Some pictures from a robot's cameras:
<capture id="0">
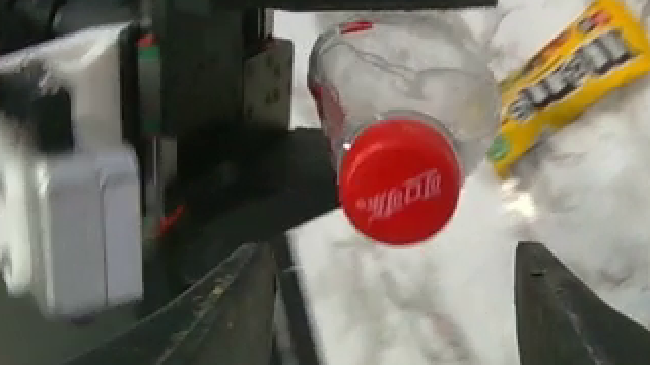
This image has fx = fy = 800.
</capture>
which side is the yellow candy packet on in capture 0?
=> right
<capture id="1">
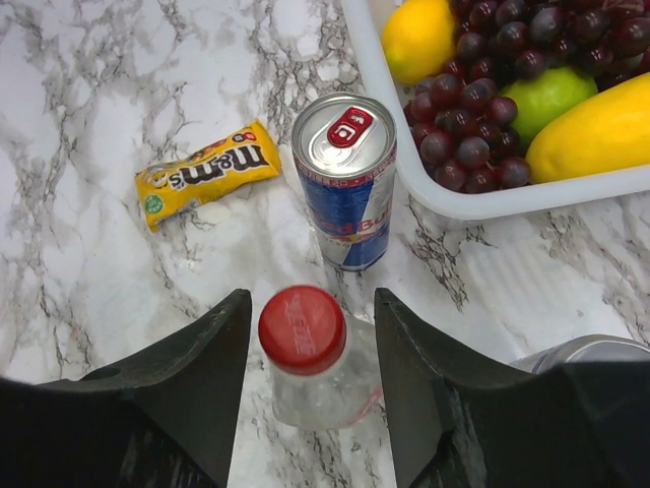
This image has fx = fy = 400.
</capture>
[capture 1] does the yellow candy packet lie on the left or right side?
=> left
